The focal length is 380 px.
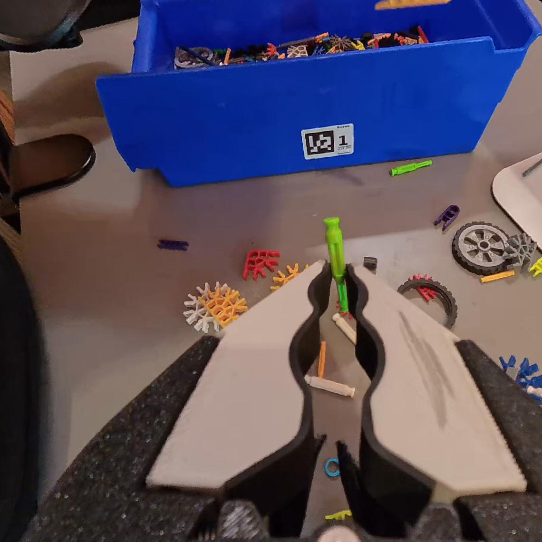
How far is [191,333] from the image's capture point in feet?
0.91

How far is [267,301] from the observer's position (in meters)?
0.11

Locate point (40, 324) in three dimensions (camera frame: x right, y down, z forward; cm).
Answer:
(-15.7, 4.0, 30.2)

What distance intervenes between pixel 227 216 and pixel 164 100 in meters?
0.09

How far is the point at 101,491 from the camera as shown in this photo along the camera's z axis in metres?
0.07

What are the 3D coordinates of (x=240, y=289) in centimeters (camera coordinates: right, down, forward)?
(-1.9, 1.5, 28.9)

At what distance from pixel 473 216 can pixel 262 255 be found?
17.1 cm

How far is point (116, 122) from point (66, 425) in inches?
7.76

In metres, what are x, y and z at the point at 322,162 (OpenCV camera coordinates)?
(0.046, -0.090, 0.332)

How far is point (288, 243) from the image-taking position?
1.000 ft

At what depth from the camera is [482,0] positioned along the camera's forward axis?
0.30m

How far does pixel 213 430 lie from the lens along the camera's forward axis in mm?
73

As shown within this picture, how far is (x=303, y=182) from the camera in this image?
1.103 feet

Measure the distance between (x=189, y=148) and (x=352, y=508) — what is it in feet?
0.89

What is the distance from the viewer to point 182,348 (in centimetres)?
27.2

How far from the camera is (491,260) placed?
0.26 metres
